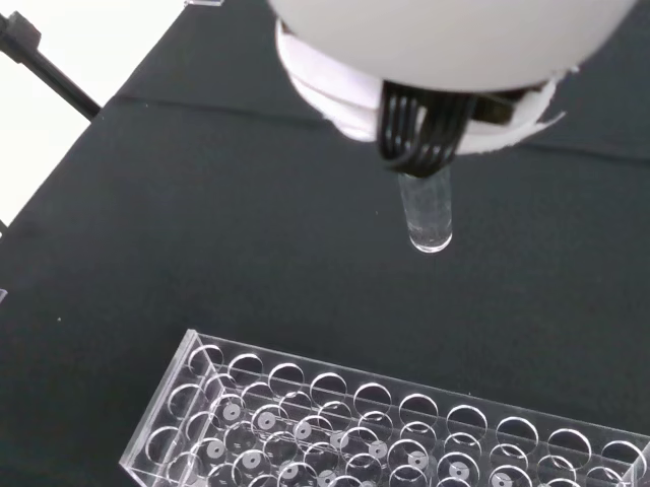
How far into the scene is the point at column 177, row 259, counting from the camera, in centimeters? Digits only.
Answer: 48.3
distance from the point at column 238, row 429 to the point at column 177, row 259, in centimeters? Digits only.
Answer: 16.1
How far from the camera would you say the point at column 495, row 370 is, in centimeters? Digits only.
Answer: 39.3
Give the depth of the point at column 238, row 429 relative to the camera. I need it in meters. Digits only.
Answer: 0.373
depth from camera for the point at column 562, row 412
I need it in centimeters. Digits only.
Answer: 36.9
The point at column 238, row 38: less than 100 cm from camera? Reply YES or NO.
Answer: YES
